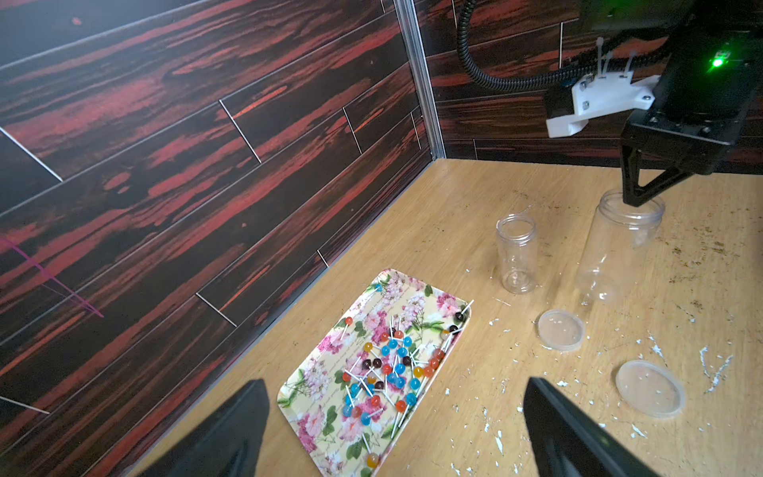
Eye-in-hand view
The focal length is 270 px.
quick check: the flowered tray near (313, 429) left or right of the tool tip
left
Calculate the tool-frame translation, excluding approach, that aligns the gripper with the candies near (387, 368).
0.5 cm to the left; 26.2 cm down
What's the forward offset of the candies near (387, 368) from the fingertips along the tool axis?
22.4 cm
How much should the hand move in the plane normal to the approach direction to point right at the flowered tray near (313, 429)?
11.3 cm to the left; 31.6 cm down
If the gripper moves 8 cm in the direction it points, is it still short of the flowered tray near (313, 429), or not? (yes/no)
yes
